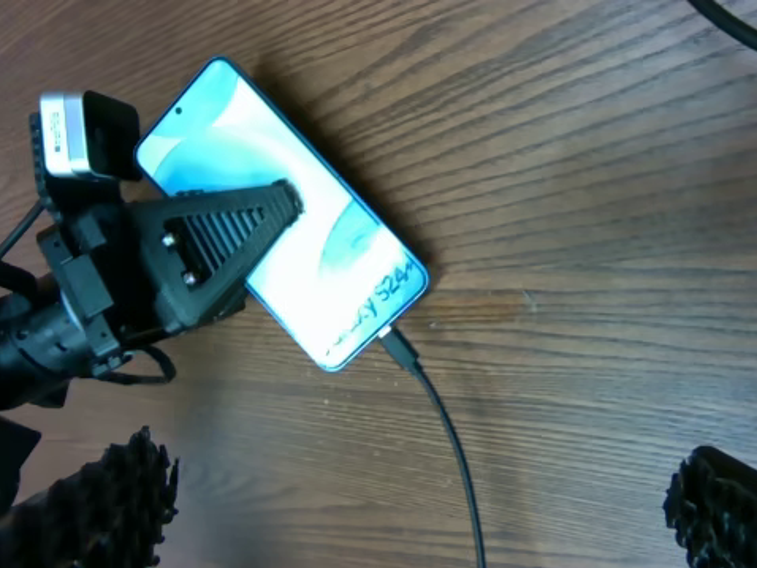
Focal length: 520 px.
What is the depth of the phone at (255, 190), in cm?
26.8
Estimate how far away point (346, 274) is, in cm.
26.2
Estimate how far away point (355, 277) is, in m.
0.262
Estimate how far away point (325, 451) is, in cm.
36.7
